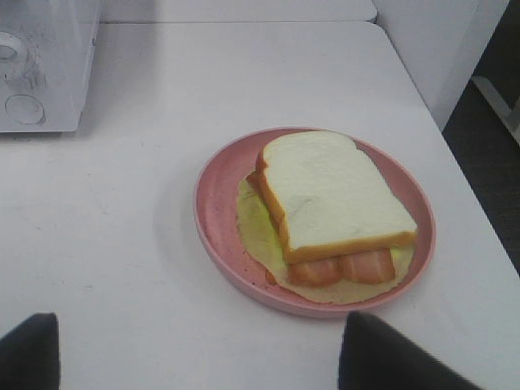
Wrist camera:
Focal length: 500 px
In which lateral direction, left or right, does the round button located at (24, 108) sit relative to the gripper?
left
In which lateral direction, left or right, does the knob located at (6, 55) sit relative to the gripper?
left
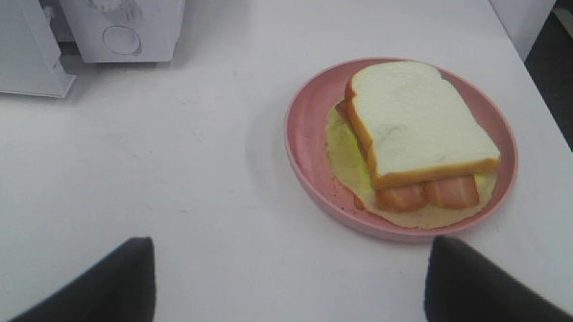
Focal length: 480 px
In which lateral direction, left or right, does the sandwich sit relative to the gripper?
right
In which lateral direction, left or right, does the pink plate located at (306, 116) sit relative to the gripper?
right
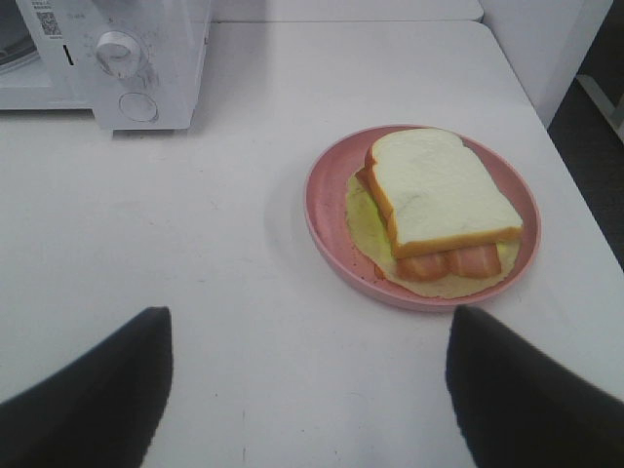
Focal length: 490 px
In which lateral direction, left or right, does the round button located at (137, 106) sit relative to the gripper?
left
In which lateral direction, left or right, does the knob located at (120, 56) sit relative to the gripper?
left
